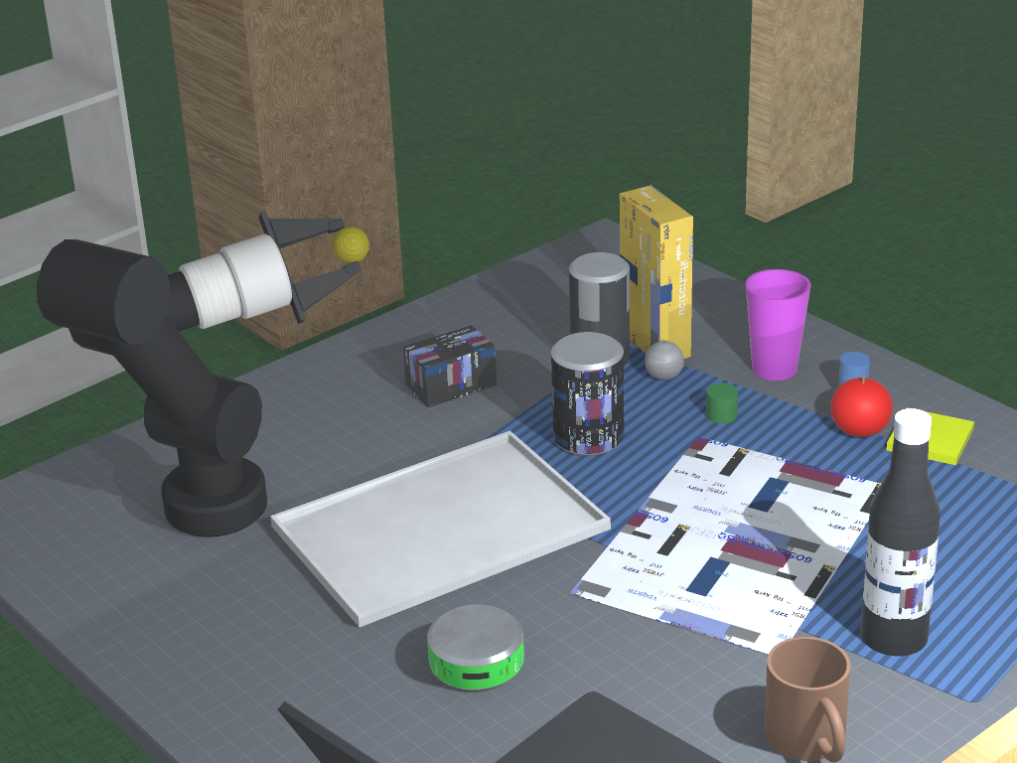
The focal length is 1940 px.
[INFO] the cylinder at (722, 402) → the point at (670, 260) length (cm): 17
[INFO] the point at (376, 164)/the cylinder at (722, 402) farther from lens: point at (376, 164)
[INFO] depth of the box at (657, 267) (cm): 209
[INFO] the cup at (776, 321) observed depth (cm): 207
